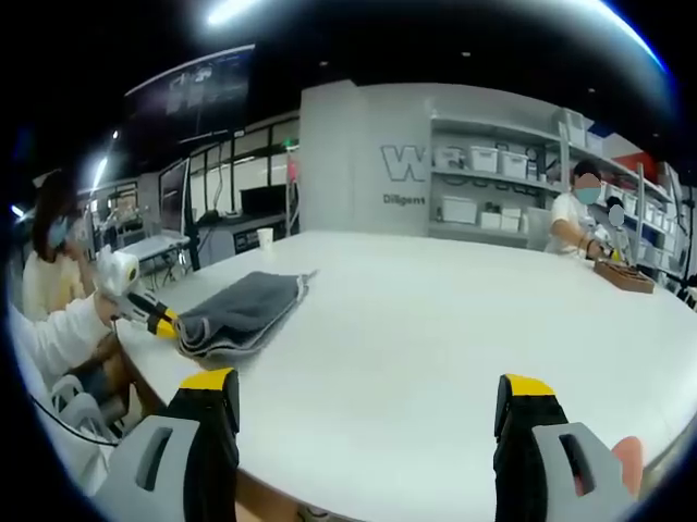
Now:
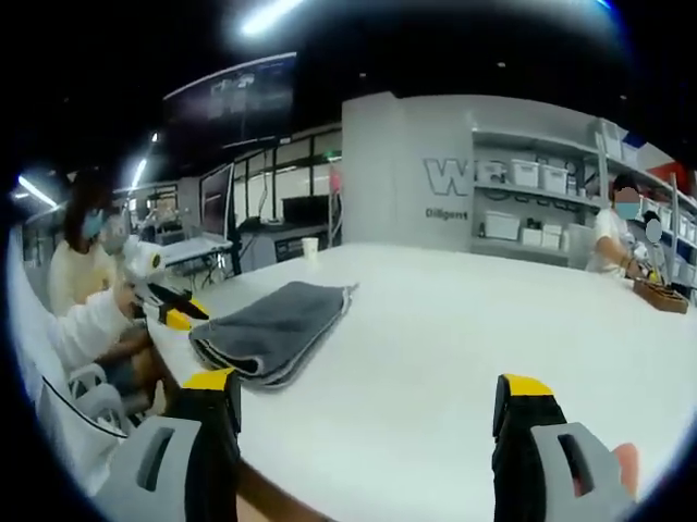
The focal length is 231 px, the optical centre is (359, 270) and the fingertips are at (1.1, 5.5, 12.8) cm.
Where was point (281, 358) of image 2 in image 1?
[239, 344]
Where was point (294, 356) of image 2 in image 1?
[250, 342]
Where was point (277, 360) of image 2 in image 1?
[235, 346]
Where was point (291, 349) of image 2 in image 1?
[248, 336]
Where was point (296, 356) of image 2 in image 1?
[252, 342]
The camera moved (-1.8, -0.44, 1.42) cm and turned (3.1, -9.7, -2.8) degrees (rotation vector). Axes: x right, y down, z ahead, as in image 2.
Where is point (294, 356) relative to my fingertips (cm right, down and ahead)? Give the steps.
Same point in image 1: (250, 342)
Lens distortion: too large to triangulate
Depth ≈ 30.8 cm
Right of the camera ≈ -9.4 cm
Down from the camera ≈ 12.4 cm
From the fingertips = (right, down, depth) - fingertips = (-9.4, 12.4, 30.8) - (1.1, 5.5, 12.8) = (-10.5, 6.9, 18.0) cm
If I closed now, would that point be between the fingertips? no
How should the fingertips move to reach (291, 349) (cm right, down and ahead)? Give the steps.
Same point in image 1: (248, 336)
Lens distortion: too large to triangulate
Depth ≈ 31.8 cm
Right of the camera ≈ -10.1 cm
Down from the camera ≈ 11.8 cm
From the fingertips = (right, down, depth) - fingertips = (-10.1, 11.8, 31.8) - (1.1, 5.5, 12.8) = (-11.2, 6.3, 19.0) cm
If I closed now, would that point be between the fingertips? no
